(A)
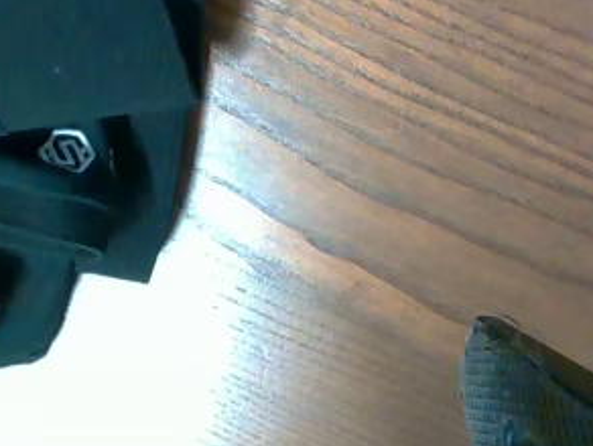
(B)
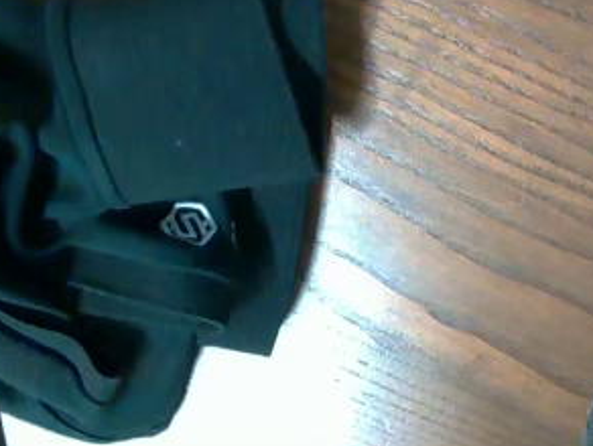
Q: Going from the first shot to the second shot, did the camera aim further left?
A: yes
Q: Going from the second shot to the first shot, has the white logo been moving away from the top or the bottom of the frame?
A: the bottom
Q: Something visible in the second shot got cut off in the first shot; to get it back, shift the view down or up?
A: up
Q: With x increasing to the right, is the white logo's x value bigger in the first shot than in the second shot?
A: no
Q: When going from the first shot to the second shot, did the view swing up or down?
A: up
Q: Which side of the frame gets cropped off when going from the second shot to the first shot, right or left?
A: left
